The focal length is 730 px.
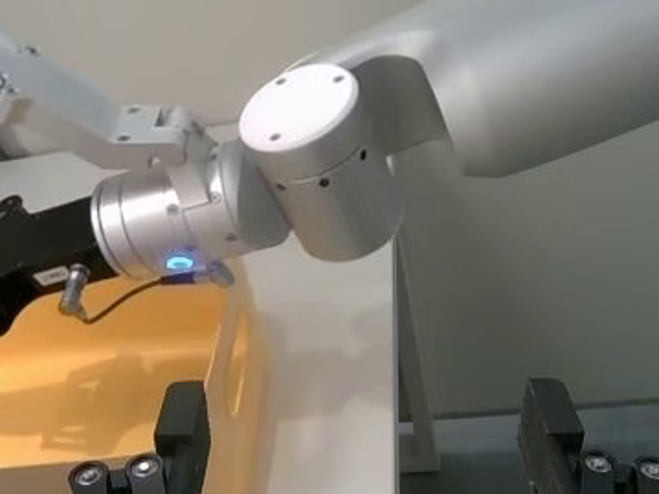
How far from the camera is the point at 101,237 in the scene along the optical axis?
1.190 feet

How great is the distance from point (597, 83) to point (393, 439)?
24.7 cm

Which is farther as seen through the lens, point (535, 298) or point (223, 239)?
point (535, 298)

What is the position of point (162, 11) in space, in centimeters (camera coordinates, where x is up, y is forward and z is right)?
(23.8, 76.7, -17.0)

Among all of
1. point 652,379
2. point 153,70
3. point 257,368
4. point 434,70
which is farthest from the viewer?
point 652,379

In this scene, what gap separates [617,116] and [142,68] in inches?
23.43

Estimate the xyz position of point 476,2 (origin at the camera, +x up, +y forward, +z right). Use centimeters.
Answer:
(11.2, 34.5, 6.8)

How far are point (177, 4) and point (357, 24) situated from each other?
184mm

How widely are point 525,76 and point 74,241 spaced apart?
0.233 meters

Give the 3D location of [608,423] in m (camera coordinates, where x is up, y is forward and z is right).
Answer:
(-0.345, 1.378, 0.547)

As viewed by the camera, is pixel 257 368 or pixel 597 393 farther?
pixel 597 393

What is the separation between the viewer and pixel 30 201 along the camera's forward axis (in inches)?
31.31

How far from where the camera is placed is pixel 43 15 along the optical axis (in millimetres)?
773

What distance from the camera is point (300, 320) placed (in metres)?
0.568

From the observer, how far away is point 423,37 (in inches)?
13.43

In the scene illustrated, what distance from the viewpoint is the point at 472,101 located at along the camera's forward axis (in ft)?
1.085

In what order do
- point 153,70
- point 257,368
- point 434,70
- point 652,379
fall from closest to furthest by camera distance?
point 434,70, point 257,368, point 153,70, point 652,379

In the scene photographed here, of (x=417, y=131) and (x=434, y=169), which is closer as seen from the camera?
(x=417, y=131)

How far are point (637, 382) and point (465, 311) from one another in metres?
0.370

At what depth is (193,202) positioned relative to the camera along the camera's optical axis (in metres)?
0.345

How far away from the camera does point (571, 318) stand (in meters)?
1.112

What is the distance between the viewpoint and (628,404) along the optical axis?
1.277 meters

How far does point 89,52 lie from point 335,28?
26.4 centimetres
